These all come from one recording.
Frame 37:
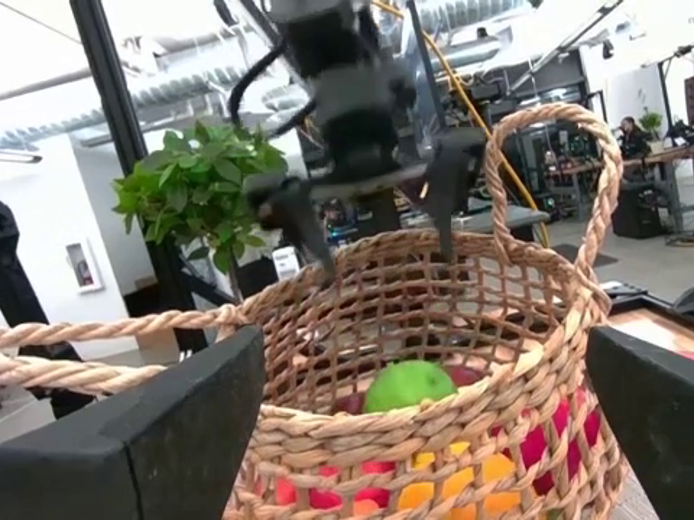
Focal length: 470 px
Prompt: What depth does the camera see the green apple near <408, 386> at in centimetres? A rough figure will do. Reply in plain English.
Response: The camera depth at the green apple near <408, 386> is 38 centimetres.

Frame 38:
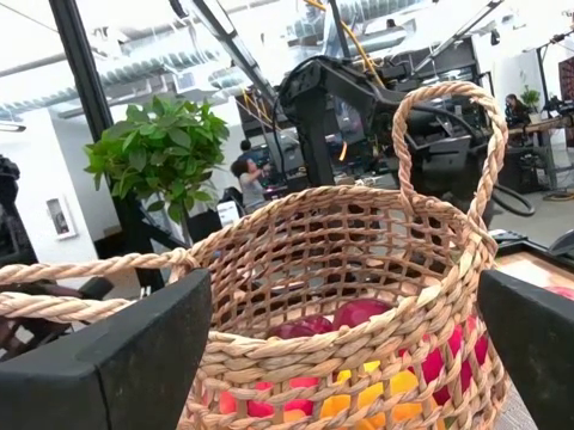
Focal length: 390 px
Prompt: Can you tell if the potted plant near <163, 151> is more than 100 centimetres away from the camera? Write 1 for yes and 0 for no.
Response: 0

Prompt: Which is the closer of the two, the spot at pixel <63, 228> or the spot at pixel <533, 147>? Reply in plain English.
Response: When the spot at pixel <63, 228> and the spot at pixel <533, 147> are compared by distance to the camera, the closer is the spot at pixel <533, 147>.

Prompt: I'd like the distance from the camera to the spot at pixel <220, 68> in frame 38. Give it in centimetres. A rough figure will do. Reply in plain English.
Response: The camera depth at the spot at pixel <220, 68> in frame 38 is 518 centimetres.

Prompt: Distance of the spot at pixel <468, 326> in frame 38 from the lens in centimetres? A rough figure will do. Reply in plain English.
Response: The distance between the camera and the spot at pixel <468, 326> in frame 38 comes out to 23 centimetres.

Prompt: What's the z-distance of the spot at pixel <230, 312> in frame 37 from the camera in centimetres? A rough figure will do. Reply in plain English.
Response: The camera depth at the spot at pixel <230, 312> in frame 37 is 33 centimetres.

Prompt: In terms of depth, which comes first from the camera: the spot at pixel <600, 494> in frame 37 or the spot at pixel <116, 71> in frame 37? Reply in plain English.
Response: Of the spot at pixel <116, 71> in frame 37 and the spot at pixel <600, 494> in frame 37, the one nearer the lens is the spot at pixel <600, 494> in frame 37.

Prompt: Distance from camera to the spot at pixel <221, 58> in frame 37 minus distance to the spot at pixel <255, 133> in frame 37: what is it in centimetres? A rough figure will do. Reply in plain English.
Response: The spot at pixel <221, 58> in frame 37 is farther from the camera than the spot at pixel <255, 133> in frame 37 by 418 centimetres.

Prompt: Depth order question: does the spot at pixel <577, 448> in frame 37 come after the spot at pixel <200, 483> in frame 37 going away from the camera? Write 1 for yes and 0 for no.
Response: 1

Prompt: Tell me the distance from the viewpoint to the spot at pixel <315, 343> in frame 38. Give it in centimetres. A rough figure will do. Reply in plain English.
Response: The distance between the camera and the spot at pixel <315, 343> in frame 38 comes out to 20 centimetres.

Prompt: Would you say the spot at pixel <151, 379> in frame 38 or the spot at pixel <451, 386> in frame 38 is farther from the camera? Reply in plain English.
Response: Between the spot at pixel <151, 379> in frame 38 and the spot at pixel <451, 386> in frame 38, the object deeper in the scene is the spot at pixel <451, 386> in frame 38.

